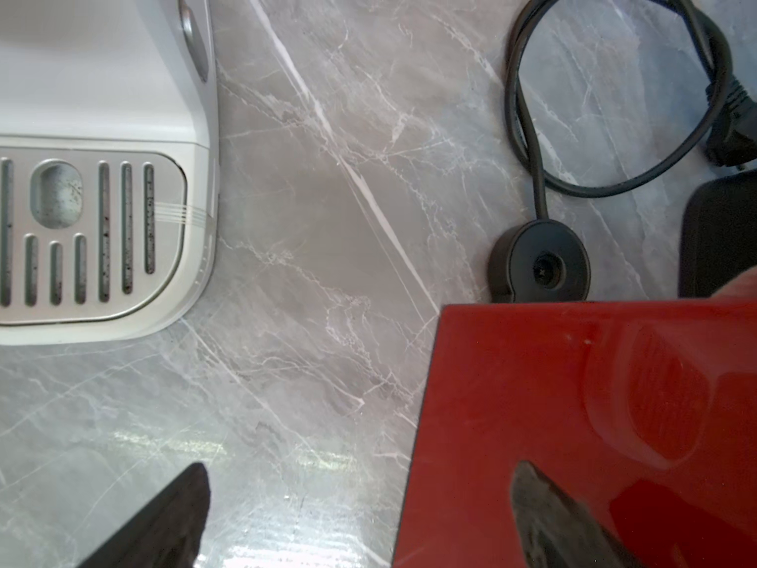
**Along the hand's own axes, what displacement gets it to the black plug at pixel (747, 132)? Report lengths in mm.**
Shift 270 mm to the right, 76 mm up and 192 mm forward.

